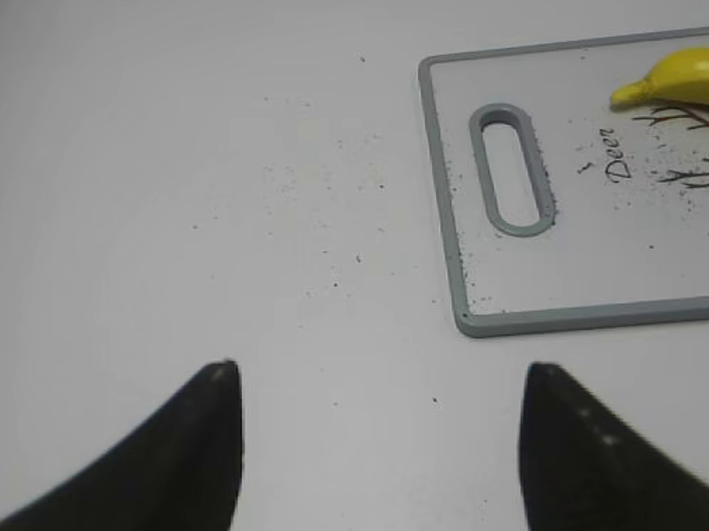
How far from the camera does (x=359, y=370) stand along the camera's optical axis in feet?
1.198

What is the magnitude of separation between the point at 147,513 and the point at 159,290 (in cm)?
34.0

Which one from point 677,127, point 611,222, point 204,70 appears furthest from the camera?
point 204,70

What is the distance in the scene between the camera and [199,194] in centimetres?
44.7

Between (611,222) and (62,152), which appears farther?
(62,152)

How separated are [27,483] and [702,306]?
0.351m

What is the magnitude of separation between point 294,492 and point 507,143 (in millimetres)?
251

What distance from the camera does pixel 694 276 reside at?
1.214 feet

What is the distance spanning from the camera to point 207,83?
50.9 centimetres

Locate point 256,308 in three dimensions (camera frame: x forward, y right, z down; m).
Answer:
(0.393, -0.055, 0.024)

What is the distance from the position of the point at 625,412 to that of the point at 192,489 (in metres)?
0.290

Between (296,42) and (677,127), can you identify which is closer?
(677,127)

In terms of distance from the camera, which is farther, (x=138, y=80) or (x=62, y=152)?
(x=138, y=80)

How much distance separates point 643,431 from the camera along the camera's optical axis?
0.333 m

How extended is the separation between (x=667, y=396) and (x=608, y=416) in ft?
0.893

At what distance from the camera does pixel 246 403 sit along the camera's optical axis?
1.184 feet

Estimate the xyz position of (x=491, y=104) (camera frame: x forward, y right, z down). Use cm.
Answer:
(45.8, 9.2, -10.8)

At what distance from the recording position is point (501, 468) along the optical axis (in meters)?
0.330

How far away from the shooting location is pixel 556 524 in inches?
4.05

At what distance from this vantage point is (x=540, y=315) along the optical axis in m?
0.364

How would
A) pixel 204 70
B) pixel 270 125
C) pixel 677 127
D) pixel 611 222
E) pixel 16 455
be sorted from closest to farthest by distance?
pixel 16 455 < pixel 611 222 < pixel 677 127 < pixel 270 125 < pixel 204 70

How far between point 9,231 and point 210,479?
0.397 metres

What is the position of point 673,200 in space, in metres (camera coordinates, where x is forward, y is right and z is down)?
(0.399, 0.185, -0.038)
